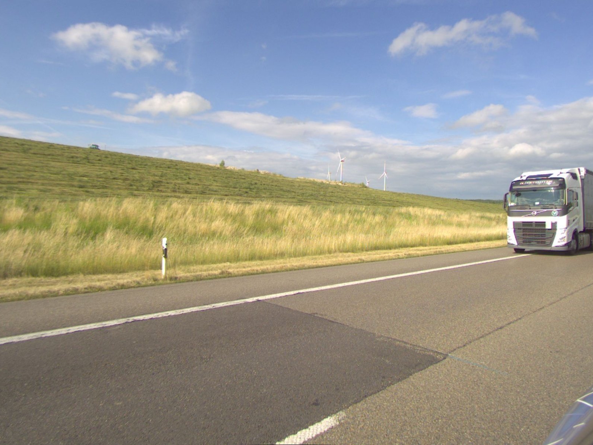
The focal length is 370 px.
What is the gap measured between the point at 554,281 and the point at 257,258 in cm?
940

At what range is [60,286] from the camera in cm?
775

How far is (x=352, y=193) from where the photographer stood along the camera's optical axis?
75.0 meters

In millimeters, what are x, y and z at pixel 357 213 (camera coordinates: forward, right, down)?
(36394, 6035, -823)

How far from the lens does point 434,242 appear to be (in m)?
23.1

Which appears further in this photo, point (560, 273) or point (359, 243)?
point (359, 243)

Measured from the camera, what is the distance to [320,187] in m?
73.8

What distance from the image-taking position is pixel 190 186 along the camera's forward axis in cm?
4189

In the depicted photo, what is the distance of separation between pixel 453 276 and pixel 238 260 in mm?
7407

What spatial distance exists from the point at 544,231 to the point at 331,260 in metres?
10.2

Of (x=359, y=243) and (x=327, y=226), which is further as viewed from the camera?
(x=327, y=226)

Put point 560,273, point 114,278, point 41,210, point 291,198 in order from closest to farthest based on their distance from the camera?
1. point 114,278
2. point 560,273
3. point 41,210
4. point 291,198

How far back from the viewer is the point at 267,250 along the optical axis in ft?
50.4

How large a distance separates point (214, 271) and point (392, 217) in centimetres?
3170

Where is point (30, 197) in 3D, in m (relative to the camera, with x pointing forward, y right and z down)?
(23.79, -17.31, -1.58)

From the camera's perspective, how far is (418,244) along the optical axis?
21552mm

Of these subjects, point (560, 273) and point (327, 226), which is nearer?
point (560, 273)

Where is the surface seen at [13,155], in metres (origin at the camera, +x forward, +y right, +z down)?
(41.75, -32.44, -7.32)

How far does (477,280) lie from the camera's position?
9.06 metres

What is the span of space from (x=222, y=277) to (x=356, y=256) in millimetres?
6775

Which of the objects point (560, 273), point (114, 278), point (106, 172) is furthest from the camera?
point (106, 172)

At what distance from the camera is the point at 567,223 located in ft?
51.8

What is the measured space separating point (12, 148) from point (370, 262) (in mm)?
52489
